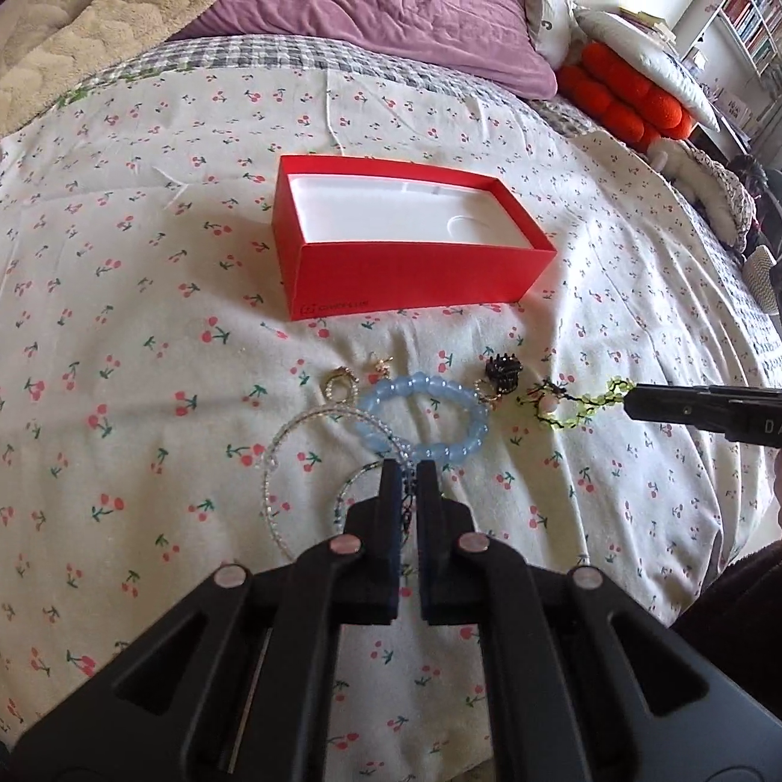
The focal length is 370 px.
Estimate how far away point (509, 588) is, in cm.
6.4
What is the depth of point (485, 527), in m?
0.184
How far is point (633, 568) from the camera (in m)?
0.196
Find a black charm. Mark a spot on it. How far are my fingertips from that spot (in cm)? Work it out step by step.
Where the fingertips would meet: at (405, 475), depth ~ 13.1 cm
Black charm: at (501, 372), depth ~ 22.9 cm
Forward = object depth - fingertip depth = 22.9 - 13.1 = 9.8 cm
Right of the fingertips ~ 6.1 cm
Down from the fingertips ~ -3.9 cm
Straight-line distance = sqrt(forward**2 + right**2 + down**2) = sqrt(9.8**2 + 6.1**2 + (-3.9)**2) = 12.2 cm
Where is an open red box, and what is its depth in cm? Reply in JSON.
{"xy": [411, 264], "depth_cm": 20.0}
